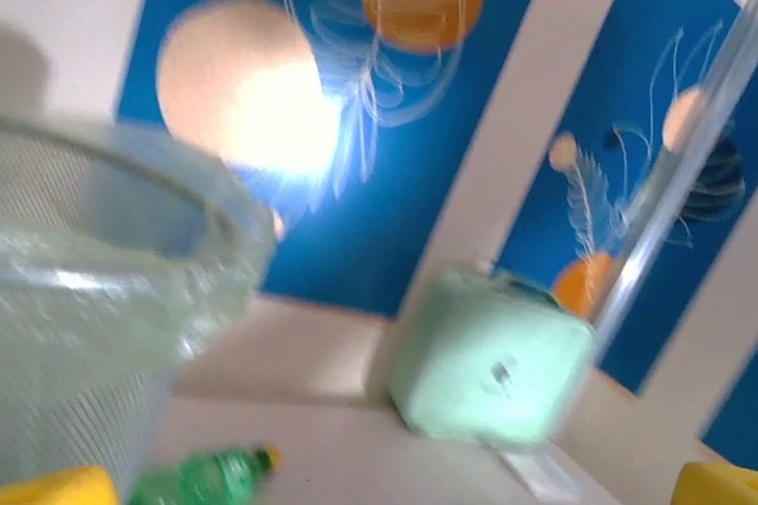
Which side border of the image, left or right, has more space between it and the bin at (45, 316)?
right

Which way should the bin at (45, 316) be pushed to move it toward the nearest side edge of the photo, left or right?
left

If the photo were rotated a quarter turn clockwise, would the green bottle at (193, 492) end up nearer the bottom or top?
top

